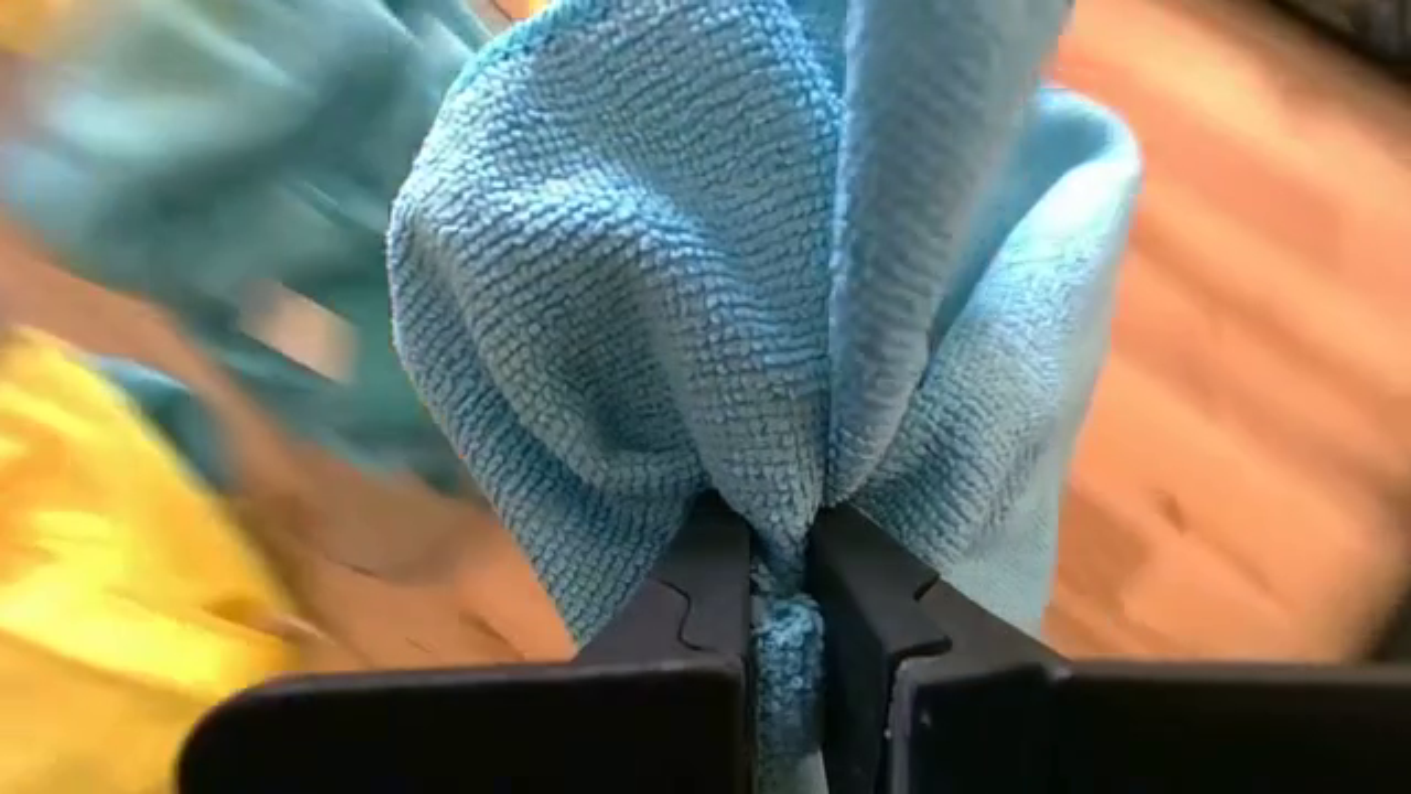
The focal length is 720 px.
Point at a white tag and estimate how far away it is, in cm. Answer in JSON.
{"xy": [287, 320], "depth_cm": 24.2}
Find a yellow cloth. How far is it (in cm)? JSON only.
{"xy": [139, 592], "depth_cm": 29.4}
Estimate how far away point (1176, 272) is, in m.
0.327
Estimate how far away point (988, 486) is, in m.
0.101
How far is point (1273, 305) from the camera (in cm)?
32.3
